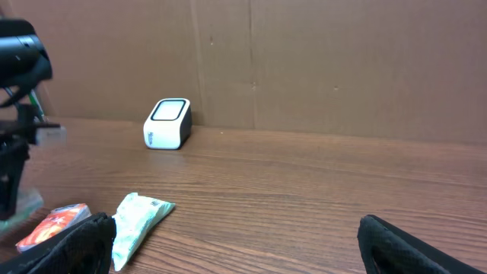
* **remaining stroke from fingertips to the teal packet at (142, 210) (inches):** 7.8
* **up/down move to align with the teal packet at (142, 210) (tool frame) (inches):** down: 6.6
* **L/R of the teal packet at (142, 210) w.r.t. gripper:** left
